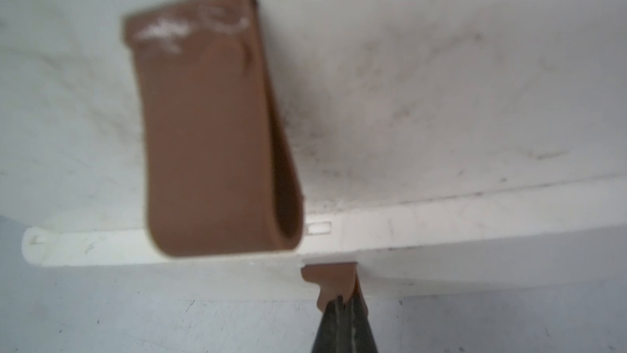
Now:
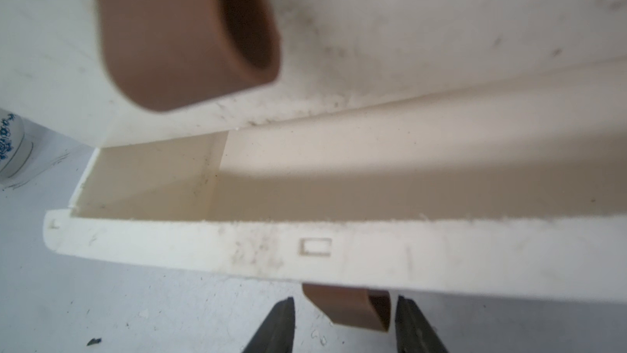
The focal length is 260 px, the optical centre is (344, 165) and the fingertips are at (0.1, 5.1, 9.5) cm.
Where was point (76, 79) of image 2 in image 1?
[59, 180]
